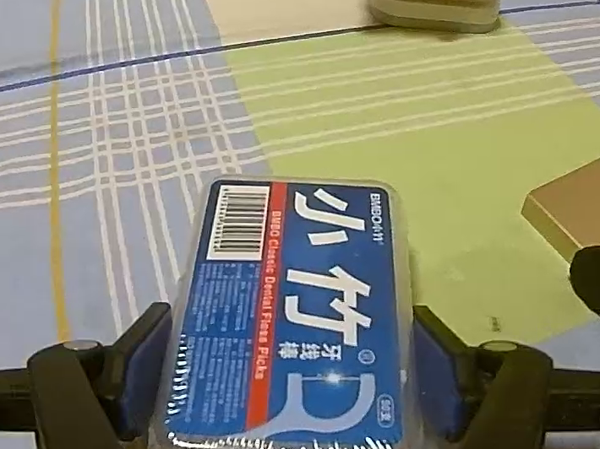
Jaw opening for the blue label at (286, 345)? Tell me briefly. 46 mm or so.
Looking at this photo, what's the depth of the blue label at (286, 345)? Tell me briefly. 128 mm or so.
